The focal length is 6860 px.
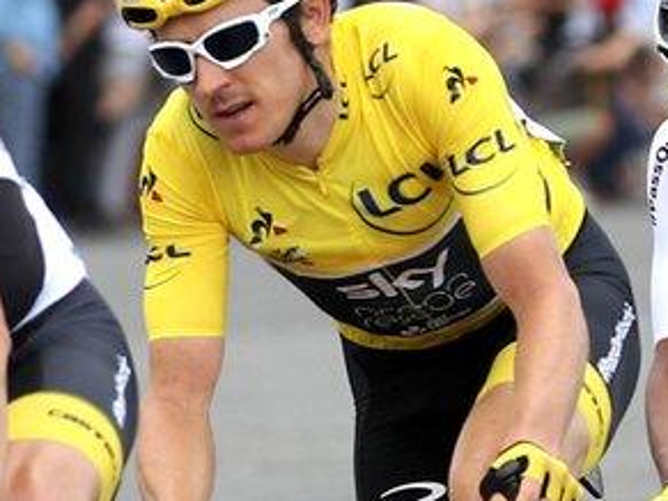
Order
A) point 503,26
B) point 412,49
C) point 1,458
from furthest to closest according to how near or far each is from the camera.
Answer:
point 503,26 > point 412,49 > point 1,458

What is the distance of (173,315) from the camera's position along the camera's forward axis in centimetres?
1406

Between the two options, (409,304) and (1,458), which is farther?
(409,304)

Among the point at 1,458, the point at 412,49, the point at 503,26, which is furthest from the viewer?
the point at 503,26

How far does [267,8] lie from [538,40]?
116ft

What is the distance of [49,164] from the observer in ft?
148

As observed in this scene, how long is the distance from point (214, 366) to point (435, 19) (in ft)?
3.20

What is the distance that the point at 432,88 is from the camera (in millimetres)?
14129

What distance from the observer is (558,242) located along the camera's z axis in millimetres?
14985

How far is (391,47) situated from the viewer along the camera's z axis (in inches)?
566

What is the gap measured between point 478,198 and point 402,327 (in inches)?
49.7

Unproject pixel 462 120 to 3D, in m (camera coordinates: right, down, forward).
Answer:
(0.26, -0.26, 13.99)

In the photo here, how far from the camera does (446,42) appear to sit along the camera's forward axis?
14235mm

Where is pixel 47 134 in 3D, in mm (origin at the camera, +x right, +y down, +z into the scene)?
(-1876, -758, 44848)

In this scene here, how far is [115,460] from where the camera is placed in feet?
44.5

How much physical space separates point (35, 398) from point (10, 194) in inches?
30.6

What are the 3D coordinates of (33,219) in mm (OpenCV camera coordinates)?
(-633, -65, 14442)

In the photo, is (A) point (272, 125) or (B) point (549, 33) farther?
(B) point (549, 33)

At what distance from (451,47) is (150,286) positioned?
80cm

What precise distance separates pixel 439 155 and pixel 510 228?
578 mm

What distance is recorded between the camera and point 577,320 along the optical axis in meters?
13.5

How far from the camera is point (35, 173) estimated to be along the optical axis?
1721 inches
